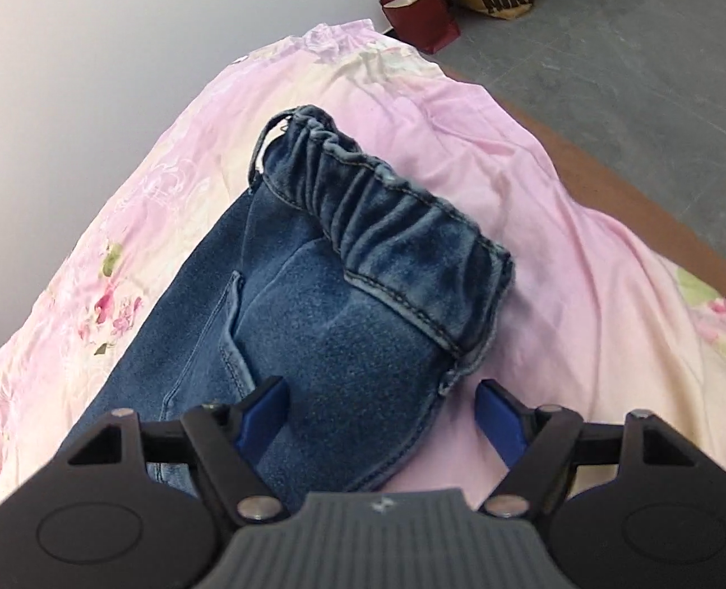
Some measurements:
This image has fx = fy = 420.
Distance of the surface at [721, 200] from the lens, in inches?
24 in
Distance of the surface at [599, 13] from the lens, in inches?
43 in
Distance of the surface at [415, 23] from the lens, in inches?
55 in
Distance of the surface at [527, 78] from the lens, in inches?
44 in
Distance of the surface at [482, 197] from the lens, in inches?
7 in
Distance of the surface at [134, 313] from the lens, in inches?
15 in
